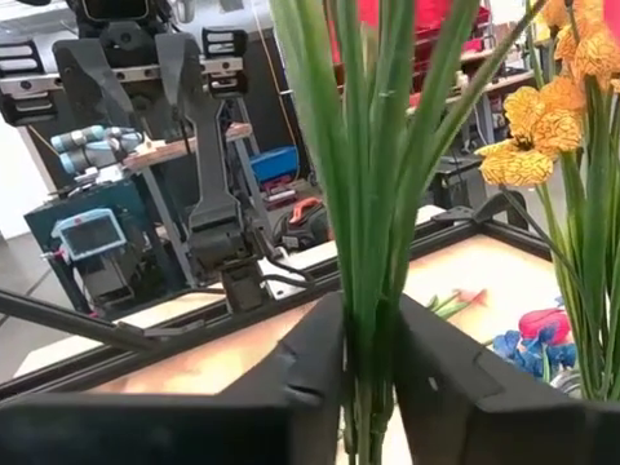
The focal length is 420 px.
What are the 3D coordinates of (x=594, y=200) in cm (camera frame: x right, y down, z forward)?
(11.3, -1.3, 15.8)

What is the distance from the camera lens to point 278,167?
4139mm

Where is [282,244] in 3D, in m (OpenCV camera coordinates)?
(-0.127, 0.058, 1.966)

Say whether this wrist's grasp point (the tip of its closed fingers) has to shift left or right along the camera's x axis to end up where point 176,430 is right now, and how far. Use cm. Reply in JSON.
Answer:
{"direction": "left", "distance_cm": 2.7}

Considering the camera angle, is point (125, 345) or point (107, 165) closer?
point (125, 345)

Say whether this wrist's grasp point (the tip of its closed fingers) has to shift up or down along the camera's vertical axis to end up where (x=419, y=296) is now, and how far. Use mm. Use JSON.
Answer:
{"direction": "down", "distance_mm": 63}

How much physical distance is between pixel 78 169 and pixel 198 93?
2.47 meters

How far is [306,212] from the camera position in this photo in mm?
1930

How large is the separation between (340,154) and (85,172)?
2.73m

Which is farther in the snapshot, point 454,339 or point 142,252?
point 142,252

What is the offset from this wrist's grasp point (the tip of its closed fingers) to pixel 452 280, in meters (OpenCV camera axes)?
(0.171, 0.045, 0.428)

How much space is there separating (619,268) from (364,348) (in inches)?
5.29

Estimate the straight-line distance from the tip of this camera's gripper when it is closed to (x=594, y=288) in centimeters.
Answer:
12.1

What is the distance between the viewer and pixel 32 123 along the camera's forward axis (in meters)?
0.31

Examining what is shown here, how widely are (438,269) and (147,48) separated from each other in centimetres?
44.2

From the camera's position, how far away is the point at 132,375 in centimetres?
54.7

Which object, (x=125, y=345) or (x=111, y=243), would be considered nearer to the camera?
(x=125, y=345)

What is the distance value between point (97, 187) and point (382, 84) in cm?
260.3

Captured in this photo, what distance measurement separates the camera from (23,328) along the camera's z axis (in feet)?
9.94

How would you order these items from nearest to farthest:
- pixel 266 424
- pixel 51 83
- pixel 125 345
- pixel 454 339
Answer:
pixel 266 424 < pixel 454 339 < pixel 51 83 < pixel 125 345

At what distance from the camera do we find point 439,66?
79 mm

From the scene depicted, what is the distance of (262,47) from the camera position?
446.3 cm

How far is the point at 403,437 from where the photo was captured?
1.096ft

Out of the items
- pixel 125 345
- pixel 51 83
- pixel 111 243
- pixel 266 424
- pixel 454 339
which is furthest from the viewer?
pixel 111 243

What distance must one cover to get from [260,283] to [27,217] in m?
2.26

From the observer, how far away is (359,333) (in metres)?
0.09

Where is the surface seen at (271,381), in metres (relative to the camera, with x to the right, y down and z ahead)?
(-0.005, 0.022, 0.060)
